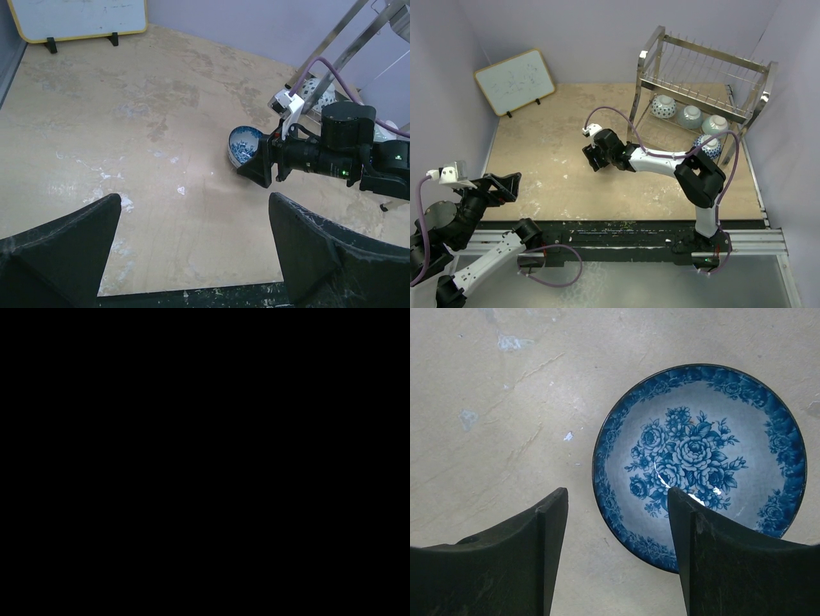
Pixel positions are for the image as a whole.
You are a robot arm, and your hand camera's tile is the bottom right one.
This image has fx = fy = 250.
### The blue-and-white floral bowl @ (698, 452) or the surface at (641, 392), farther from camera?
the blue-and-white floral bowl @ (698, 452)

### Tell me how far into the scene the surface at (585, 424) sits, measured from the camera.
0.198 m

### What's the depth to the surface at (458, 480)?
0.209 m

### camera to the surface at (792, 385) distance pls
0.185 m

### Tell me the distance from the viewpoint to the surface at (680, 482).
0.186 m

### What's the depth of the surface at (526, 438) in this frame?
0.202 m

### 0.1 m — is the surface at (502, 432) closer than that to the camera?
no

